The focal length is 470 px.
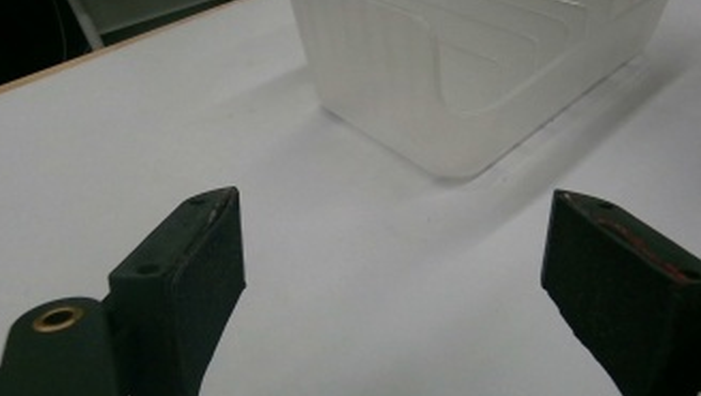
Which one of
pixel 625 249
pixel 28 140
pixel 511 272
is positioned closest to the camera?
pixel 625 249

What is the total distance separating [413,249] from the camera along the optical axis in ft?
0.723

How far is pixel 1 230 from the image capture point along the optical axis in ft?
0.846

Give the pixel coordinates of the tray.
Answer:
(475,54)

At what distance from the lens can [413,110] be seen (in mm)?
226

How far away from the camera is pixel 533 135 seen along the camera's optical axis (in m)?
0.273

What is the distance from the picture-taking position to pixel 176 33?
42.4 cm

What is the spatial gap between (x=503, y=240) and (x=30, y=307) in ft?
0.737

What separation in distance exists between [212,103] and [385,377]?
23.2cm

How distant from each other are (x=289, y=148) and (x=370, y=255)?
9.8 cm

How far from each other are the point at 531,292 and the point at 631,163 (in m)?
0.108

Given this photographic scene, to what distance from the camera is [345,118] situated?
11.33 inches

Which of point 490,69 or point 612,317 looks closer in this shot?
point 612,317

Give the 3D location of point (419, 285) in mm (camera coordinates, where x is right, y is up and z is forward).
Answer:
(31, -39, 206)

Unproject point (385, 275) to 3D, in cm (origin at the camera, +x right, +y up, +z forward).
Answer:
(1.6, -3.5, 21.1)

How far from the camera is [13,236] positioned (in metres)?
0.253

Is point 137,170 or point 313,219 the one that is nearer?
point 313,219

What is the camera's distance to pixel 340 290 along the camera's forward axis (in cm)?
20.8
